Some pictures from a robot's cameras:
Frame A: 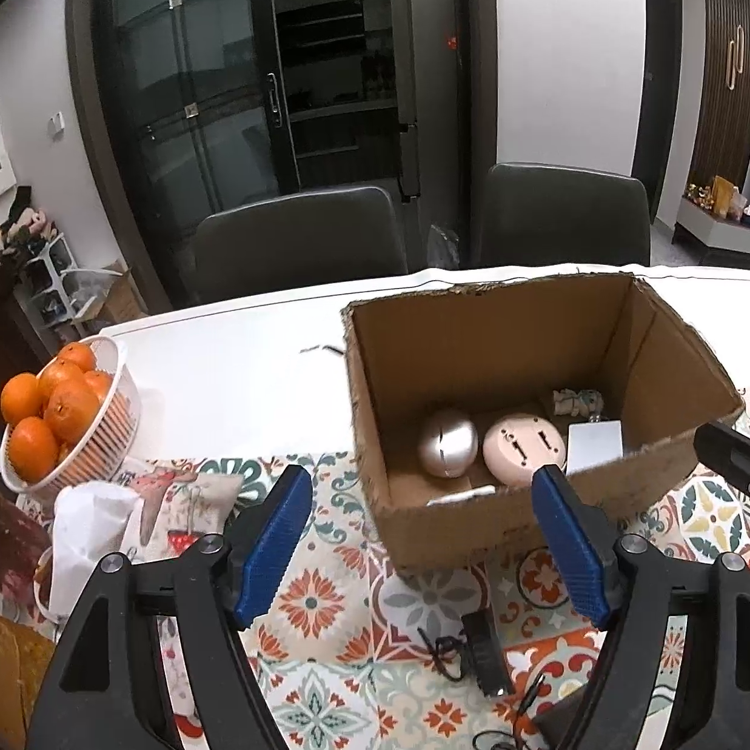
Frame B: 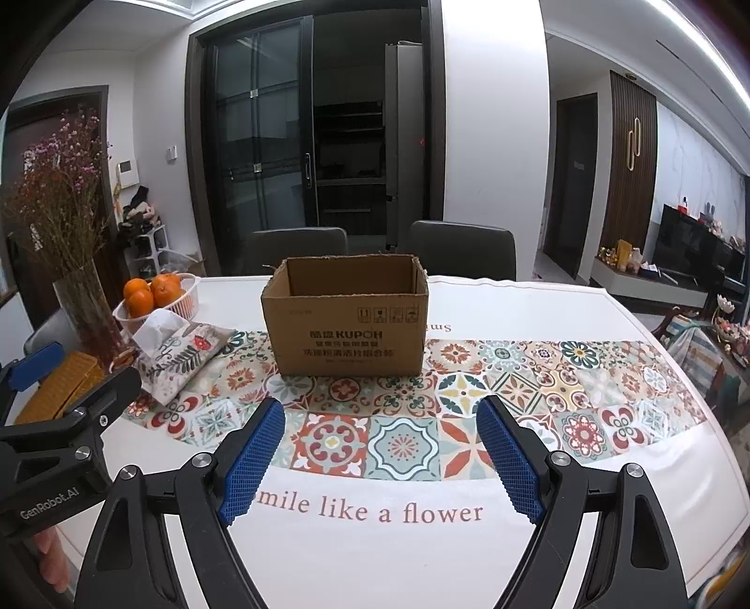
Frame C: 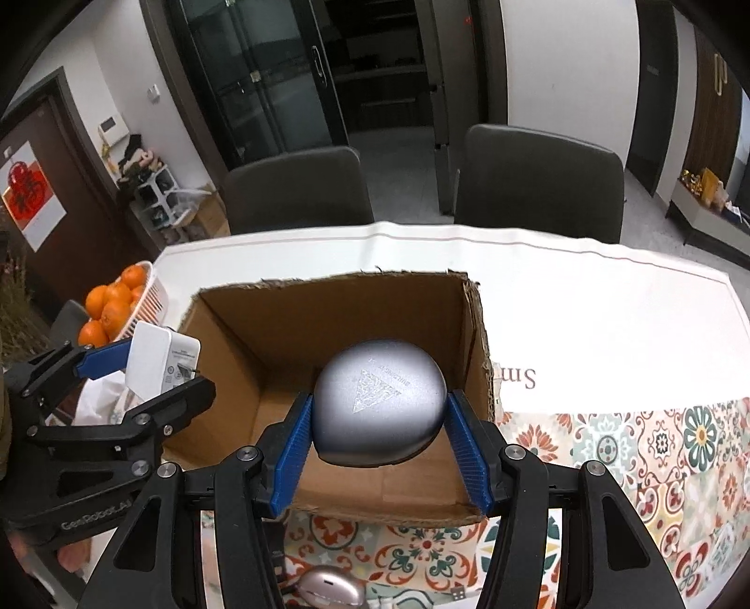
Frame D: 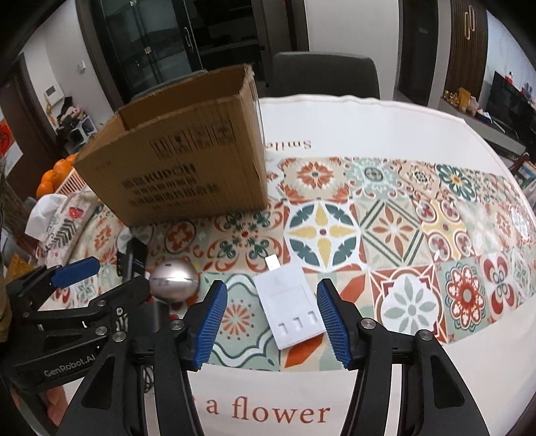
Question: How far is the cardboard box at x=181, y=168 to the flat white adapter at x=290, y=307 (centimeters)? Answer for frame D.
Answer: 17.1 cm

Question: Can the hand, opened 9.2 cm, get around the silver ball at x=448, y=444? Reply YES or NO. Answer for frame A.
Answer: YES

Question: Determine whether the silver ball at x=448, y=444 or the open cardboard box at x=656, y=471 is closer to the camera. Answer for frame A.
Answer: The open cardboard box

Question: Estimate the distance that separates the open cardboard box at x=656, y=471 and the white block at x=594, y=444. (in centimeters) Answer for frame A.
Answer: 10.5 cm

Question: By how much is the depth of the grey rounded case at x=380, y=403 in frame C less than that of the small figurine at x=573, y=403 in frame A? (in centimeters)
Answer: 22.5 cm

